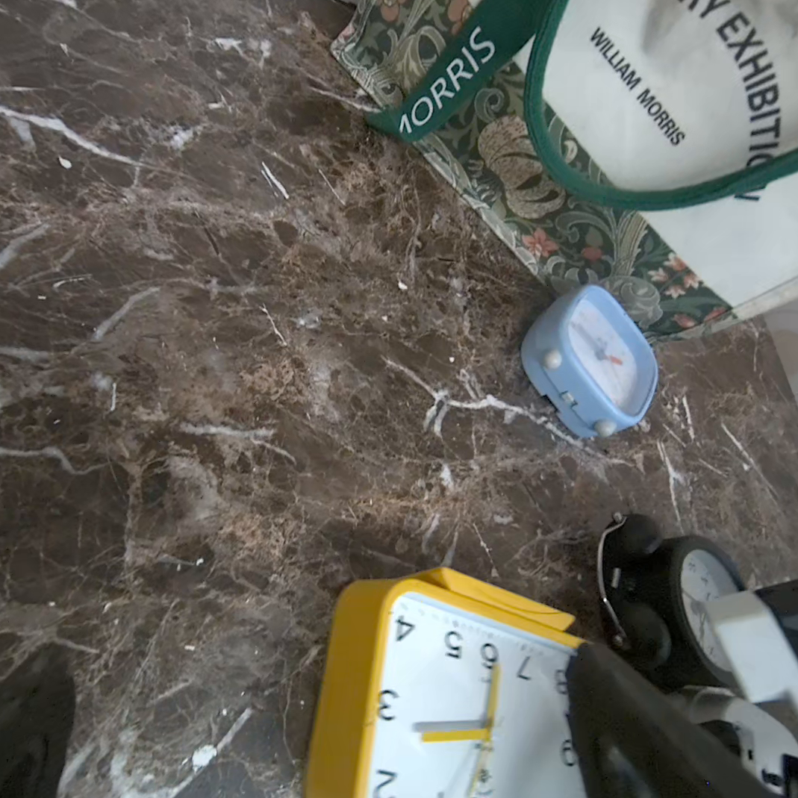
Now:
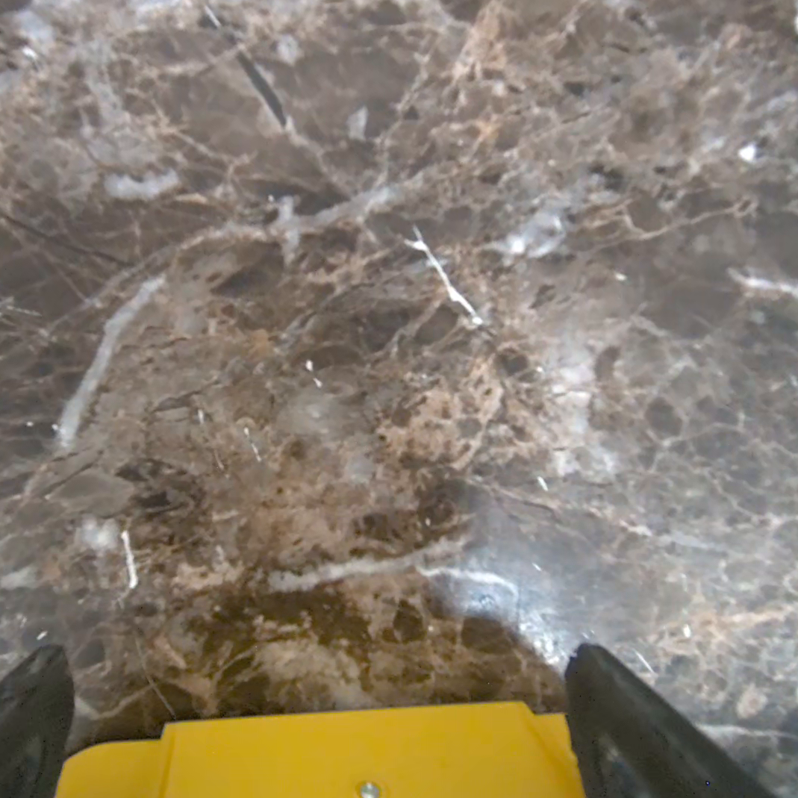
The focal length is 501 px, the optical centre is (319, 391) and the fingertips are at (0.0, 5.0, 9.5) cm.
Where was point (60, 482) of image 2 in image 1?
[89, 352]
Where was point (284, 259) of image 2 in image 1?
[210, 297]
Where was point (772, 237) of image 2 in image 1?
[395, 348]
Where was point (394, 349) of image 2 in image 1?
[250, 344]
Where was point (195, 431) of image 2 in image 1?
[159, 350]
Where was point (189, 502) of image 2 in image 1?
[149, 378]
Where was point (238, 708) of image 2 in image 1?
[151, 487]
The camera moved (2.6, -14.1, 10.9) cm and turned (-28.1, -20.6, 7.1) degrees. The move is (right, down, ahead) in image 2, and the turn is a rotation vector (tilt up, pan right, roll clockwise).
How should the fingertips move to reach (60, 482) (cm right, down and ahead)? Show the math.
Match in image 1: (89, 352)
Lens distortion: small
Without the rotation = (89, 352) rotated by (28.1, 20.6, -7.1) degrees = (248, 110)
Shift in y = 110 - 482 = -372 px
Pixels from centre = 110 - 391 = -281 px
Depth = (focal length · move down - pixels from centre · move ahead) / shift = (501 · (-14.1) - (-281) · 10.9) / (-372) = (-7064.1 - (-3062.9)) / (-372) = -4001.2 / (-372) = 10.8 cm
Right of the camera ≈ -5.6 cm
Down from the camera ≈ 1.8 cm
Offset = (right, down, depth) - fingertips = (-5.6, 1.8, 10.8) - (0.0, 5.0, 9.5) = (-5.6, -3.2, 1.3) cm
Is that point where the fingertips would close? no
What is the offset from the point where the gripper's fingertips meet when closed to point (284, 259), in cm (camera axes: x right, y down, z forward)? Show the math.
Match in image 1: (210, 297)
Lens distortion: small
Without the rotation = (210, 297) rotated by (28.1, 20.6, -7.1) degrees = (360, 0)
Shift in y = 0 - 259 = -259 px
Pixels from centre = 0 - 391 = -391 px
Depth = (focal length · move down - pixels from centre · move ahead) / shift = (501 · (-14.1) - (-391) · 10.9) / (-259) = (-7064.1 - (-4261.9)) / (-259) = -2802.2 / (-259) = 10.8 cm
Right of the camera ≈ -0.7 cm
Down from the camera ≈ -2.7 cm
Offset = (right, down, depth) - fingertips = (-0.7, -2.7, 10.8) - (0.0, 5.0, 9.5) = (-0.7, -7.7, 1.3) cm
Is that point where the fingertips would close? no
